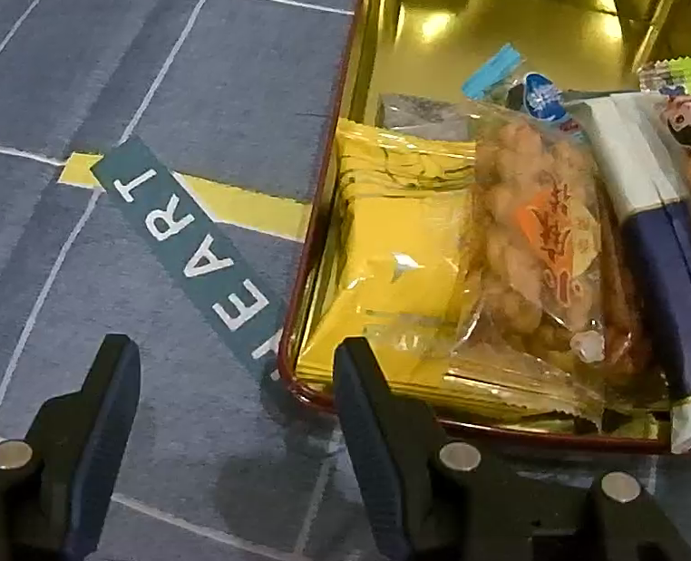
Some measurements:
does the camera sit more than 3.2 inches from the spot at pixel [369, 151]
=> Yep
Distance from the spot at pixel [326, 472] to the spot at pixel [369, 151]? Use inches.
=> 4.4 inches
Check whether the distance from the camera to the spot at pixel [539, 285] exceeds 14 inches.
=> Nope
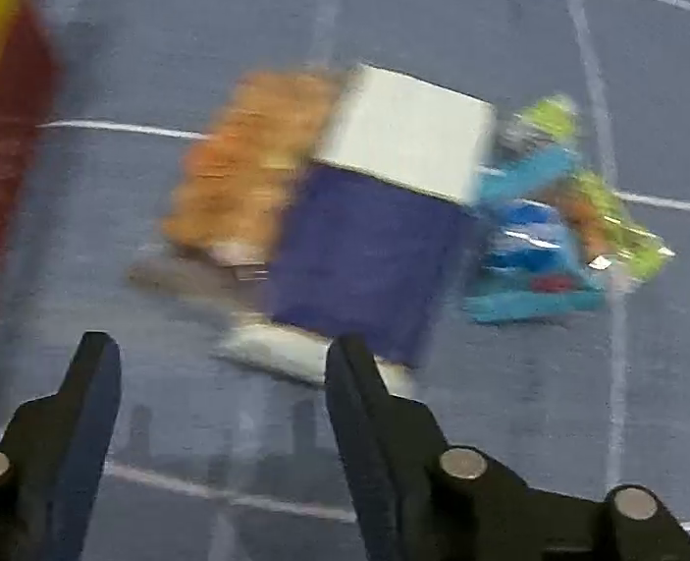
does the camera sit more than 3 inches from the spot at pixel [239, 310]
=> Yep
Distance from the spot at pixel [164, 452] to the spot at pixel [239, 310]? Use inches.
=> 2.0 inches
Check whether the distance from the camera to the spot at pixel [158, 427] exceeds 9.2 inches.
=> Nope
